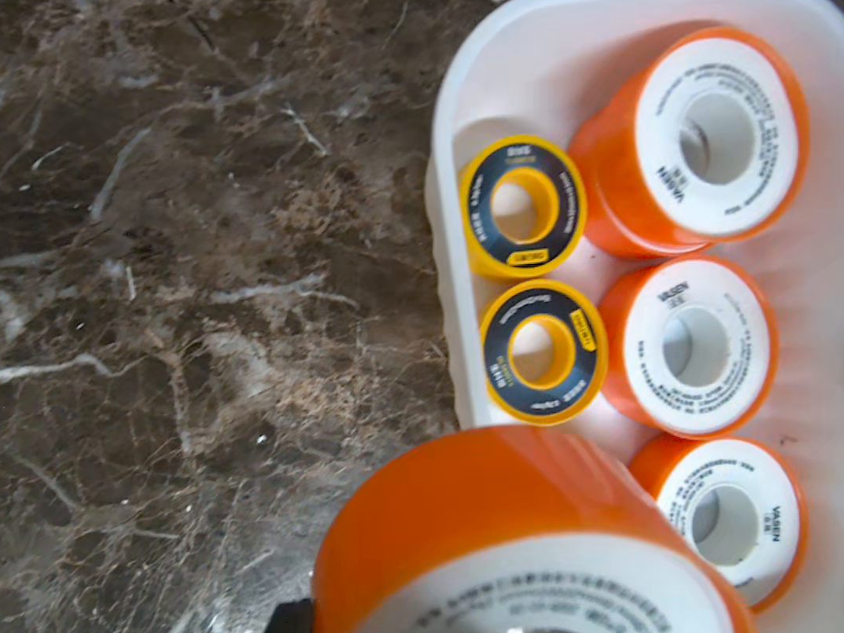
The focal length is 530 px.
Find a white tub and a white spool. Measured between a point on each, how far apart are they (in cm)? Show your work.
White tub: at (558, 46), depth ≈ 19.0 cm
White spool: at (716, 122), depth ≈ 19.8 cm
Gap in the image plane ≈ 6.6 cm
Depth gap = 19.8 − 19.0 = 0.8 cm
Distance = √(gap in the image plane² + depth gap²) = √(6.6² + 0.8²) = 6.6 cm
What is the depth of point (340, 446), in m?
0.227
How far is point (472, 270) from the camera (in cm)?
22.4
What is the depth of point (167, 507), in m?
0.217
